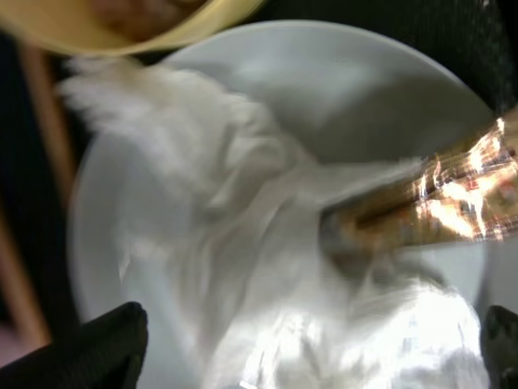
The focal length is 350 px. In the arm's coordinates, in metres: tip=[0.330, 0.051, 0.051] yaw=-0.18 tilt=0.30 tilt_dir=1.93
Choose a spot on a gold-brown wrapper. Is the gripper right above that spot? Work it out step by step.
Gold-brown wrapper: pixel (477, 196)
Spot straight below the gripper: (332, 256)
Gap right in the image ≈ 0.043 m
Gap up in the image ≈ 0.034 m
Image right, in the arm's axes = (cos(yaw), sin(yaw)) = (cos(-0.18), sin(-0.18)) = (0.984, -0.179)
Image up, in the arm's axes = (-sin(yaw), cos(yaw)) = (0.179, 0.984)
Move = gap right · image right + gap up · image up = 0.043 · (0.984, -0.179) + 0.034 · (0.179, 0.984) = (0.048, 0.026) m
Goal = tip + move = (0.330, 0.051) + (0.048, 0.026) = (0.378, 0.077) m
Distance to move = √(0.048² + 0.026²) = 0.055 m
Lined up (within 0.02 m)? 0.055 ≥ 0.02, so no
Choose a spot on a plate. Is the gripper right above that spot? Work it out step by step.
Plate: pixel (366, 101)
Spot straight below the gripper: (332, 256)
Gap right in the image ≈ 0.012 m
Gap up in the image ≈ 0.062 m
Image right, in the arm's axes = (cos(yaw), sin(yaw)) = (cos(-0.18), sin(-0.18)) = (0.984, -0.179)
Image up, in the arm's axes = (-sin(yaw), cos(yaw)) = (0.179, 0.984)
Move = gap right · image right + gap up · image up = 0.012 · (0.984, -0.179) + 0.062 · (0.179, 0.984) = (0.023, 0.059) m
Goal = tip + move = (0.330, 0.051) + (0.023, 0.059) = (0.353, 0.110) m
Distance to move = √(0.023² + 0.059²) = 0.063 m
Lined up (within 0.02 m)? 0.063 ≥ 0.02, so no
